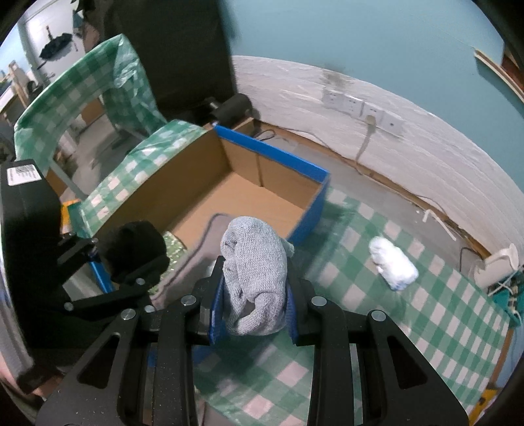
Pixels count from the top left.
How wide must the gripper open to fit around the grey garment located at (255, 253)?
1.2 in
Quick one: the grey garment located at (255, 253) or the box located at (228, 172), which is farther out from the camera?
The box
